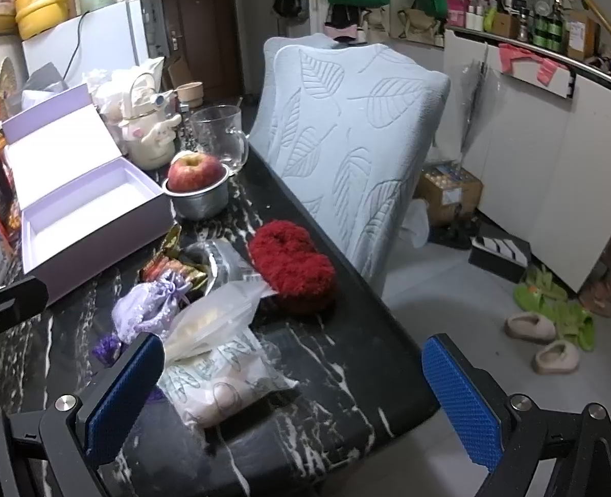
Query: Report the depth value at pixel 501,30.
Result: 101.3cm
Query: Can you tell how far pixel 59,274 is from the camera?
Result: 30.4cm
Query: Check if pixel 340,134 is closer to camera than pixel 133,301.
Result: no
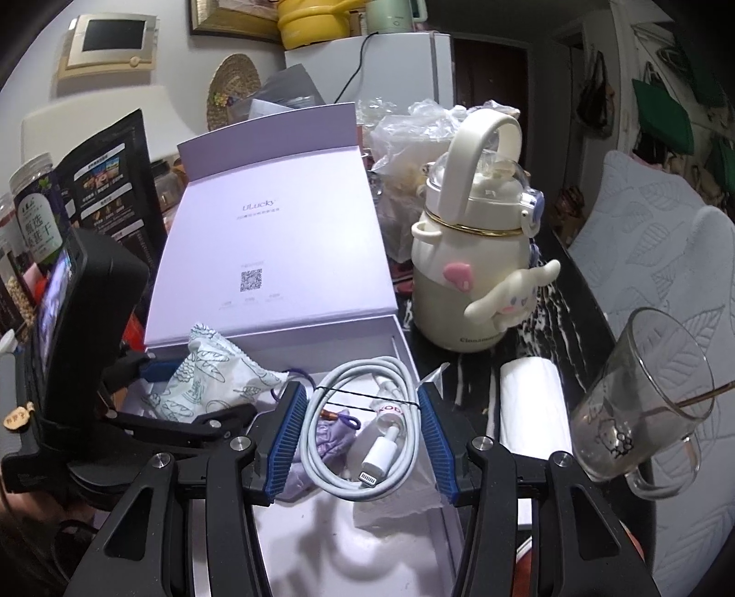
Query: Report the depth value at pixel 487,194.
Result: 15.2cm
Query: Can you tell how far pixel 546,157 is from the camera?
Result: 227.8cm
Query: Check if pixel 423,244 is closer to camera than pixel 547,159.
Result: yes
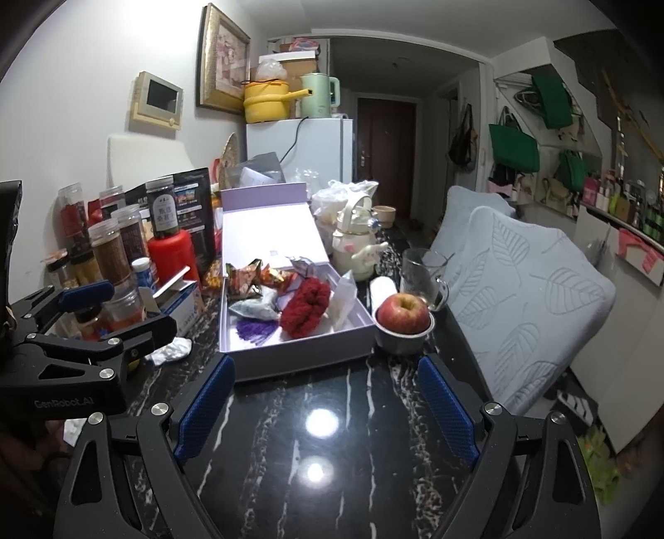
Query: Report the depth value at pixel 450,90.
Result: 200.8cm
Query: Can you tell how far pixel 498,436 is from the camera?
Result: 6.1cm
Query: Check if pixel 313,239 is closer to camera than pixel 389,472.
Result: no
